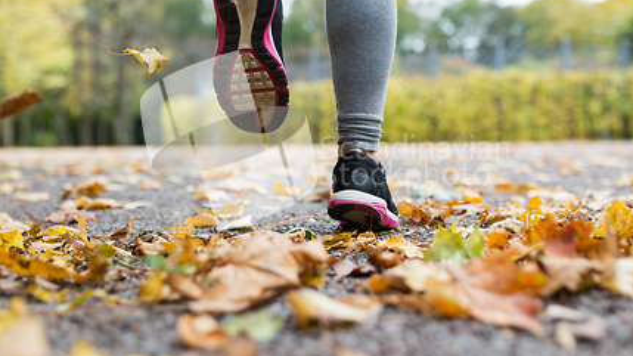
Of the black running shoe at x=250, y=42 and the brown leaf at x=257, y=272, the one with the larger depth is the black running shoe.
